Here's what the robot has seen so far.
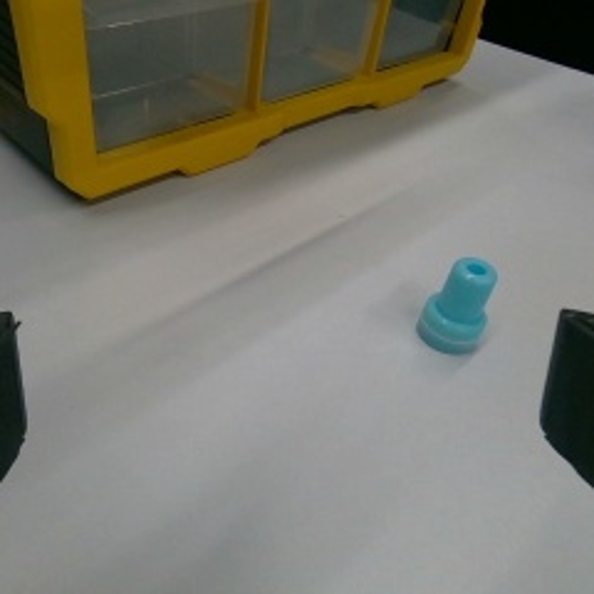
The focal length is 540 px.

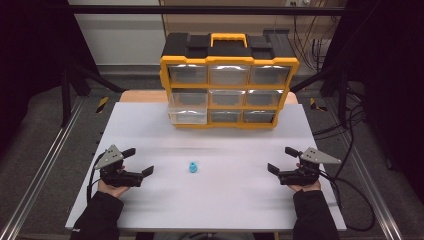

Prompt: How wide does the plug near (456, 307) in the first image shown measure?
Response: 23 mm

